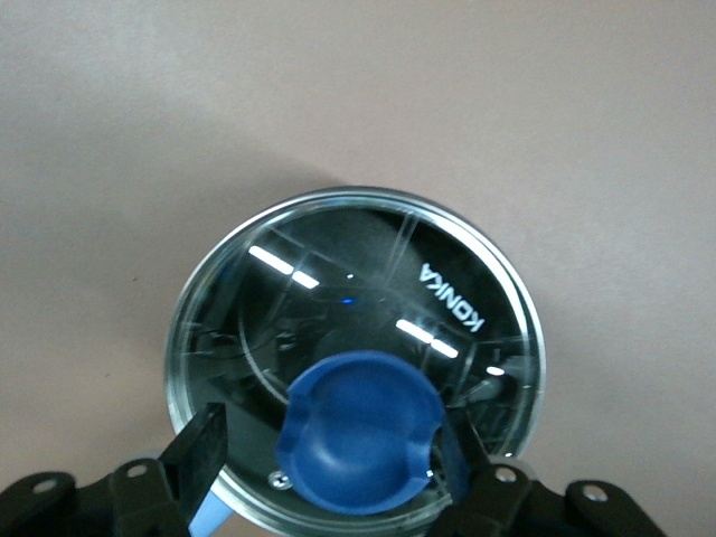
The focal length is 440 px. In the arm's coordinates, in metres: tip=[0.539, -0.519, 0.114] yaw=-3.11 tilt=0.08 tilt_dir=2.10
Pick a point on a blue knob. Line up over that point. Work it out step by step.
Blue knob: pixel (360, 431)
Going straight down, the gripper lands at: (334, 437)
Error right in the picture ≈ 0.009 m
Error up in the picture ≈ 0.007 m
Picture right, in the arm's axes = (cos(yaw), sin(yaw)) = (cos(-3.11), sin(-3.11)) = (-1.000, -0.032)
Picture up, in the arm's axes = (-sin(yaw), cos(yaw)) = (0.032, -1.000)
Move = error right × picture right + error up × picture up = 0.009 × (-1.000, -0.032) + 0.007 × (0.032, -1.000) = (-0.009, -0.007) m
New position = tip + move = (0.539, -0.519) + (-0.009, -0.007) = (0.530, -0.526) m
Length of the move = √((-0.009)² + (-0.007)²) = 0.011 m
Lined up to begin with (within 0.02 m)? 0.011 < 0.02, so yes
